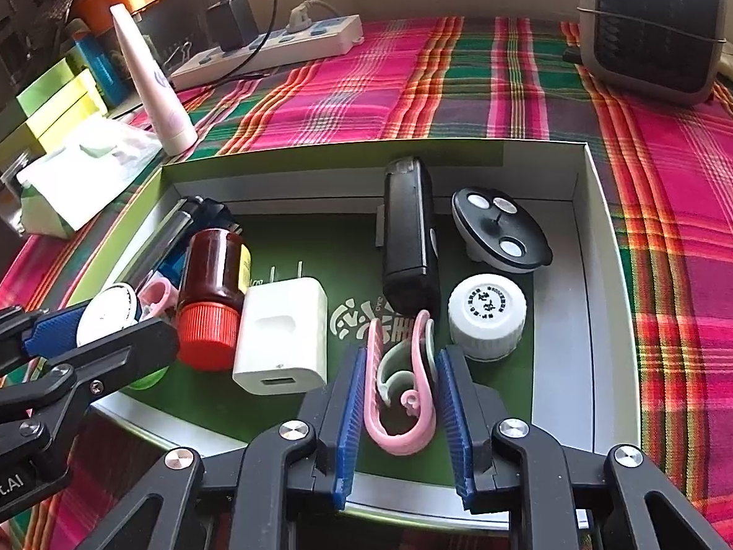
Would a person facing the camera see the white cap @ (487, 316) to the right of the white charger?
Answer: no
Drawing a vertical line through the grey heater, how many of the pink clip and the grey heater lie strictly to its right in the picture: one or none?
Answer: none
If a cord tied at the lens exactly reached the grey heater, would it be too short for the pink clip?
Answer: no
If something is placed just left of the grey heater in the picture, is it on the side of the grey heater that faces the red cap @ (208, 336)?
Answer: yes
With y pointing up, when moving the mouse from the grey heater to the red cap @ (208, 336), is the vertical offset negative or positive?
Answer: negative
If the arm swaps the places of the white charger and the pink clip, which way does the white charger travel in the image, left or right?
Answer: right
